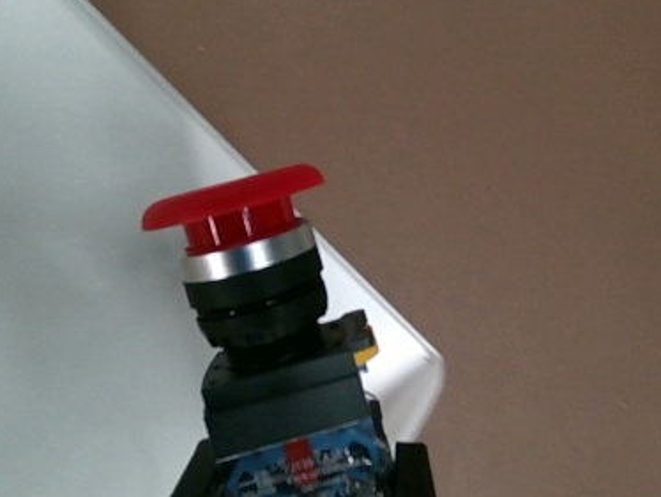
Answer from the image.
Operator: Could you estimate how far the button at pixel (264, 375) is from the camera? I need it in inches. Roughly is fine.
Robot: Depth: 5 in.
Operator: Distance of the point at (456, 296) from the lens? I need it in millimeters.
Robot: Roughly 444 mm from the viewpoint.
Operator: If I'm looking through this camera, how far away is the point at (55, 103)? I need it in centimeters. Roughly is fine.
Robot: The point at (55, 103) sits about 28 cm away.
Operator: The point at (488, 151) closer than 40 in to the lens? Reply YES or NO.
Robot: YES
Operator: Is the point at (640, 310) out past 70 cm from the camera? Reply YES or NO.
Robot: NO
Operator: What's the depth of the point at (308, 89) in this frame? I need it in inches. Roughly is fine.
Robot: Around 17 in.
